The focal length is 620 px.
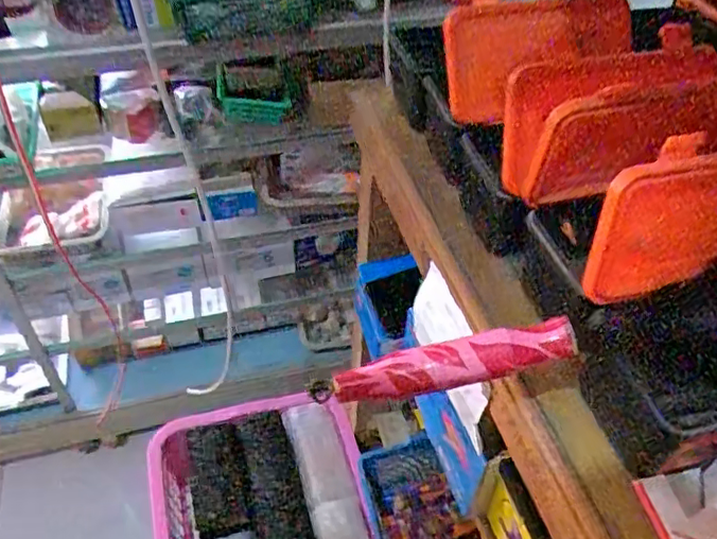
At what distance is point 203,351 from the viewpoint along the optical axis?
4.927 feet

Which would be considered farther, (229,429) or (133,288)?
(133,288)

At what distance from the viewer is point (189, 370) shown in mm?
1523

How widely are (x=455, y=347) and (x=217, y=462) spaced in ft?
2.426

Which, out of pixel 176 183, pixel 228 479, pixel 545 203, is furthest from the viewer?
pixel 176 183

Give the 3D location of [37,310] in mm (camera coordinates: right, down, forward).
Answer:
(-660, 84, 1276)

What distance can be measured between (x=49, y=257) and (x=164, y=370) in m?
0.435

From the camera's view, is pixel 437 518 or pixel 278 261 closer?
pixel 437 518

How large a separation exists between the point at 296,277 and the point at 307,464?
602 mm

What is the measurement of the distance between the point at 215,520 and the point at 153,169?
62.4 cm

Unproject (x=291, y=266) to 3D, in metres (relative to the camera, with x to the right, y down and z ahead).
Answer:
(-0.157, -0.006, 1.448)

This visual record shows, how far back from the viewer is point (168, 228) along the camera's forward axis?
128.4 cm

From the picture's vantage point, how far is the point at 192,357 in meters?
1.516

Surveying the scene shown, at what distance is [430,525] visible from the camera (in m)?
0.817

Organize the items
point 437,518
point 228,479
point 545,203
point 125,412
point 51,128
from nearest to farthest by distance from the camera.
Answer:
point 545,203 < point 437,518 < point 228,479 < point 51,128 < point 125,412

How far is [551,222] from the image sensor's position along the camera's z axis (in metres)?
0.396

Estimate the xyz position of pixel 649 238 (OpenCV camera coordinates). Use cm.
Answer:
(15.0, -1.6, 32.0)

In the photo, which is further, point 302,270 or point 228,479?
point 302,270

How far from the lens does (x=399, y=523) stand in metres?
0.830

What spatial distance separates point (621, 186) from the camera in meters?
0.296

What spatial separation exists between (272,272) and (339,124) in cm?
47.9

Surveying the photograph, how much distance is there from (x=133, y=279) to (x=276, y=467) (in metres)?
0.585

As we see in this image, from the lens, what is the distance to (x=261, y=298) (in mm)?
1494
